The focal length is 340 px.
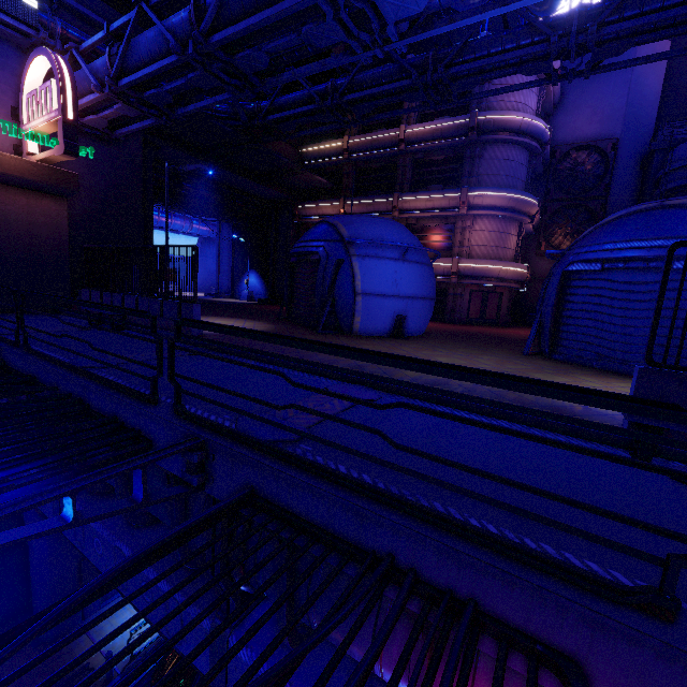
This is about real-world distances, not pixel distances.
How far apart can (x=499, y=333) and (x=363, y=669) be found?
20.6 meters

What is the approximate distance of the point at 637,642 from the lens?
1.93 metres

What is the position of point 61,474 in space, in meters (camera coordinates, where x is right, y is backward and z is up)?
(-2.95, -3.60, -1.38)

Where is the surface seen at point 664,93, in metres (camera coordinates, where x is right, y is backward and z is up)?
(27.51, -29.39, 21.35)

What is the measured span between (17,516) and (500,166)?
3231cm

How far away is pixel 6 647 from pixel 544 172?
1418 inches

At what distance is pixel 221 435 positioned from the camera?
396cm

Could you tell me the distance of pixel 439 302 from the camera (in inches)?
1030

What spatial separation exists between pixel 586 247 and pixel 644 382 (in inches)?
294

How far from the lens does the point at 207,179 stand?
86.0 ft

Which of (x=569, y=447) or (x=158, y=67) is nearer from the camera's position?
(x=569, y=447)

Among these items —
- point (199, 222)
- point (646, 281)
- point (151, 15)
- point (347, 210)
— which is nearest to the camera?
point (646, 281)

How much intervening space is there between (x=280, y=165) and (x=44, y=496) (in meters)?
25.7

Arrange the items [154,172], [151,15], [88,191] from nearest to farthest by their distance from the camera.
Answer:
[151,15] < [88,191] < [154,172]

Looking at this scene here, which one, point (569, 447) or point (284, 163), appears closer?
point (569, 447)

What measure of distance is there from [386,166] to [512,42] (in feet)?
50.1

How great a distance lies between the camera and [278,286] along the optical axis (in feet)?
108

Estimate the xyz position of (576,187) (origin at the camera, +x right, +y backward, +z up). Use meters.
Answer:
(18.35, -27.00, 12.28)

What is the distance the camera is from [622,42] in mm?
11656

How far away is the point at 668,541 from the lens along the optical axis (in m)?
2.93

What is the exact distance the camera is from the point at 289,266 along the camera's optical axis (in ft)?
57.7

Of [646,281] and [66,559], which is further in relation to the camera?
[66,559]

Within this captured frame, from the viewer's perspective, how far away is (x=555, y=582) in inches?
87.4
